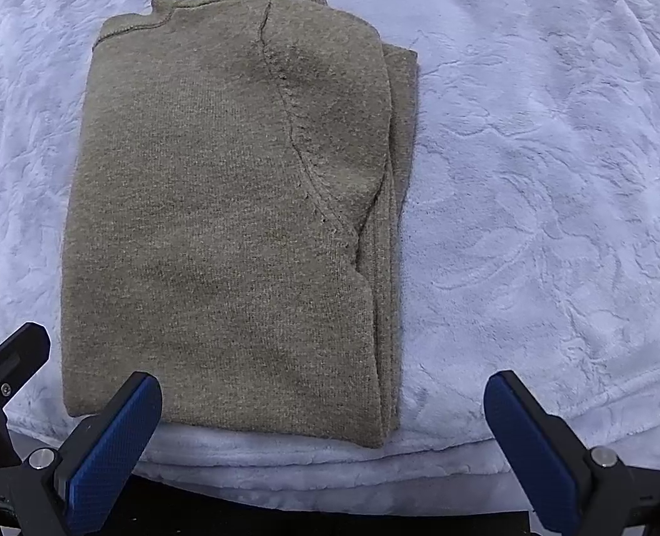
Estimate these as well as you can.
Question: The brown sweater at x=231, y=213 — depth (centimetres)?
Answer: around 18.4 centimetres

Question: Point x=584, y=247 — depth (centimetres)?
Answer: around 20.4 centimetres

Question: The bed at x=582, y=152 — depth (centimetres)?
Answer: around 20.8 centimetres

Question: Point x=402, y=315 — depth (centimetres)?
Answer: around 21.2 centimetres

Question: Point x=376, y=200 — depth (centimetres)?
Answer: around 18.9 centimetres

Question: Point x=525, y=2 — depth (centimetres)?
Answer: around 21.2 centimetres

